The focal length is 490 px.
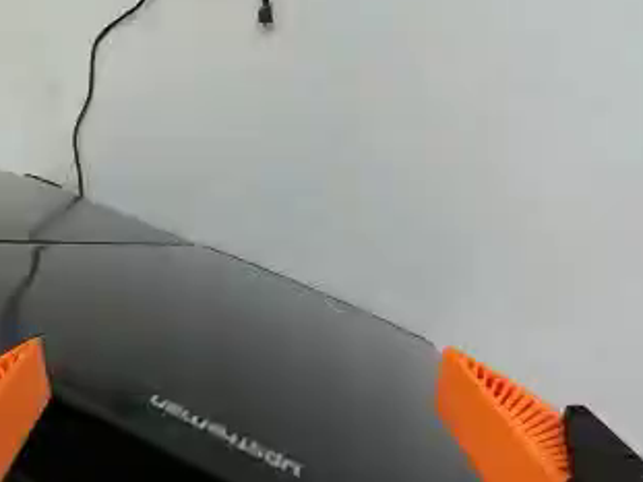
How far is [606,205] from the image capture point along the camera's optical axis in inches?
38.57

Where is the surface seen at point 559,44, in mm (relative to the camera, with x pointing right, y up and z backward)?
(426, 356, -980)

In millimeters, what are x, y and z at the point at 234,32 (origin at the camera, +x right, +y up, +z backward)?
(-175, 417, -986)

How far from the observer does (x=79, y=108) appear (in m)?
0.996

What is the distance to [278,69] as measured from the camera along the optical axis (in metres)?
0.984

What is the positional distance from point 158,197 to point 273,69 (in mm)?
347

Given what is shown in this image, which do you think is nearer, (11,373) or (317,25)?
(11,373)

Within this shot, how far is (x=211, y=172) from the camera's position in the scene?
989mm

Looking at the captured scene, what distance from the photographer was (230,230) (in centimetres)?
98.9

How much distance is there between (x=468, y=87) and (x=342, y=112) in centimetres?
23.5

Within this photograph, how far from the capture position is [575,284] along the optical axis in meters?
0.980

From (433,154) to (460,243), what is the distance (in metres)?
0.175

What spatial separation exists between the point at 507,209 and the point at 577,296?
0.201 meters

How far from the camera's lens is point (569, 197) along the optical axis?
98.0cm

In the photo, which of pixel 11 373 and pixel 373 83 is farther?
pixel 373 83

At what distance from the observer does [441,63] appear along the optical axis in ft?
3.225

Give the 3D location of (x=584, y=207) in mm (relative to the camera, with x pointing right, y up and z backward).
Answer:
(470, 58, -980)

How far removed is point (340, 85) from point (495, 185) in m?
0.346

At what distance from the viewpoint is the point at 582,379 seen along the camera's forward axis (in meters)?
0.979

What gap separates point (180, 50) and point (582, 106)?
2.512 ft
